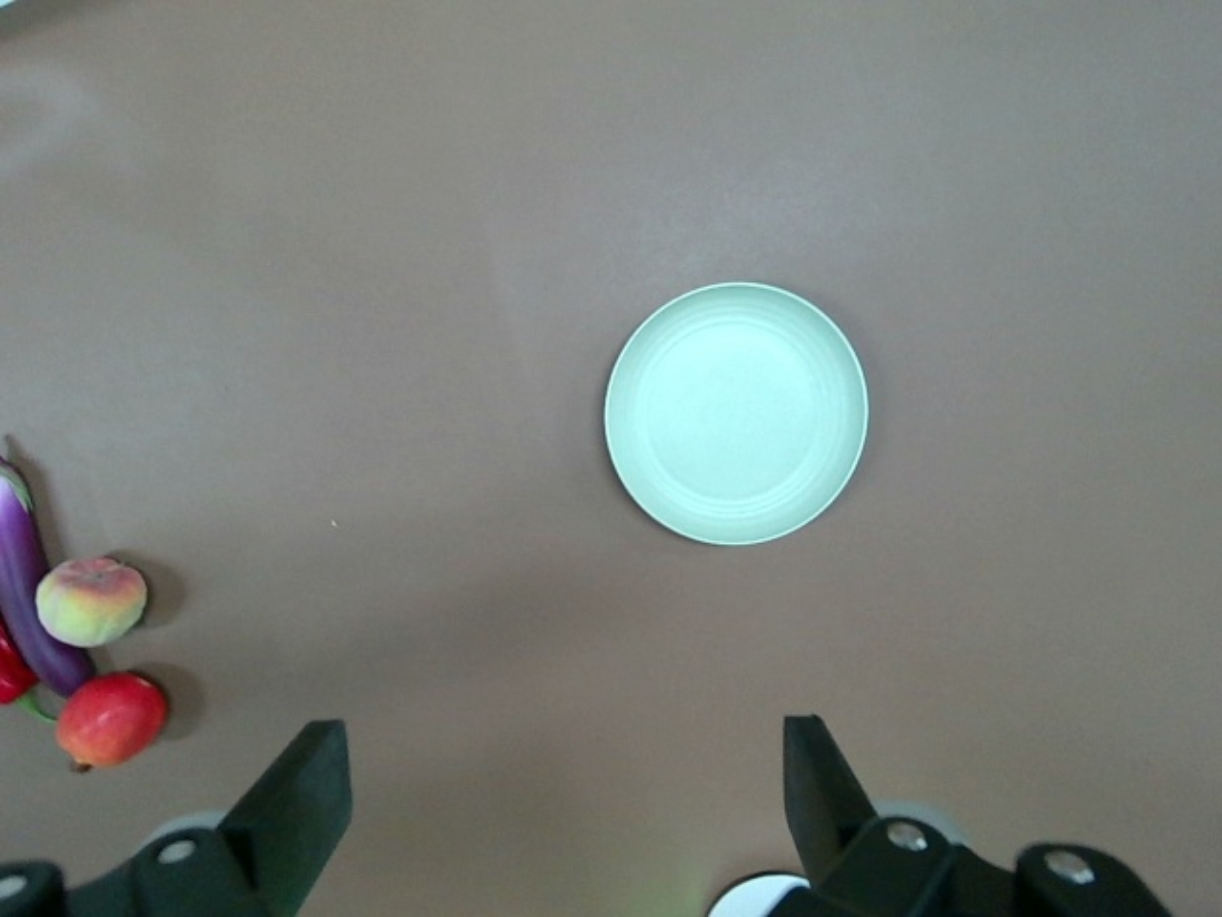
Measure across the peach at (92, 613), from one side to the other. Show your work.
Physical span ≈ 7.3 cm
Edges: (87, 560), (96, 644)
Span in the image = √((96 − 87)² + (644 − 560)²) = 84 px
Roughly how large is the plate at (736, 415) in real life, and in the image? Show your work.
Physical span ≈ 22.4 cm
Edges: (606, 413), (867, 413)
Span in the image = 867 − 606 = 261 px
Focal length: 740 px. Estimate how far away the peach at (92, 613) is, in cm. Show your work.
Depth = focal length × physical span / span in the image = 740 × 7.3 / 84 = 64.3 cm
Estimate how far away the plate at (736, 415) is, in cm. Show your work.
Depth = focal length × physical span / span in the image = 740 × 22.4 / 261 = 63.5 cm
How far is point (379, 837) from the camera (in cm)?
72.4
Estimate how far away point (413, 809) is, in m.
0.719
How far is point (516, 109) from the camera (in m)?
0.620
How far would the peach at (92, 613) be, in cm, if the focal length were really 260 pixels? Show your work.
Depth = focal length × physical span / span in the image = 260 × 7.3 / 84 = 22.6 cm
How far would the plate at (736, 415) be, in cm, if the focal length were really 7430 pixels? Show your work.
Depth = focal length × physical span / span in the image = 7430 × 22.4 / 261 = 637.7 cm
